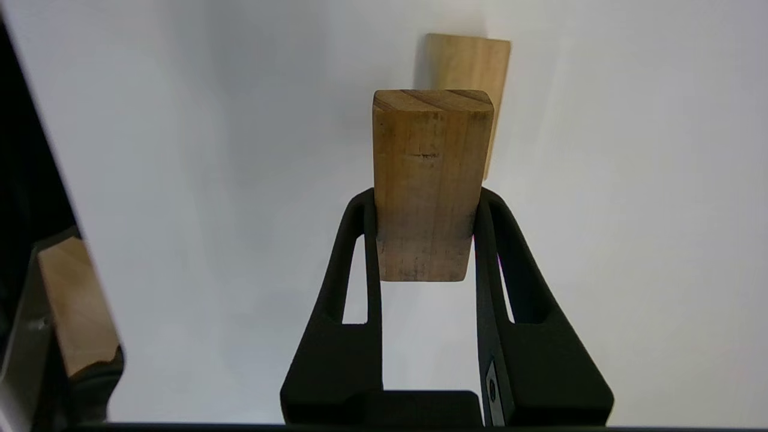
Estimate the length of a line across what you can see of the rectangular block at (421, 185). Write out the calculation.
Actual size ≈ 3.3 cm
Edge pixels: (374, 185), (481, 185)
Size in pixels = 481 - 374 = 107 px
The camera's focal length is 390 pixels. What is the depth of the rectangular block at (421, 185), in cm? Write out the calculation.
Distance from the camera = focal length · actual size / size in pixels = 390 · 3.3 / 107 = 12.0 cm
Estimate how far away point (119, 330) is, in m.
0.26
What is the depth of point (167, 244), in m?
0.24
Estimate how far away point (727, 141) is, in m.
0.26
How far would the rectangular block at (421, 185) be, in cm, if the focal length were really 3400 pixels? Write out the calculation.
Distance from the camera = focal length · actual size / size in pixels = 3400 · 3.3 / 107 = 104.9 cm
